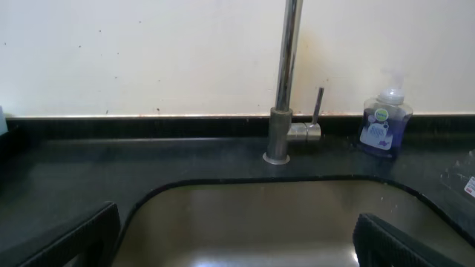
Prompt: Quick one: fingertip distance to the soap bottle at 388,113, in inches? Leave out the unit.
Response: 16.1

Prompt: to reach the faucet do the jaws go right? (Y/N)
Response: Y

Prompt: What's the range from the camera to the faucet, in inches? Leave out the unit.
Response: 15.2

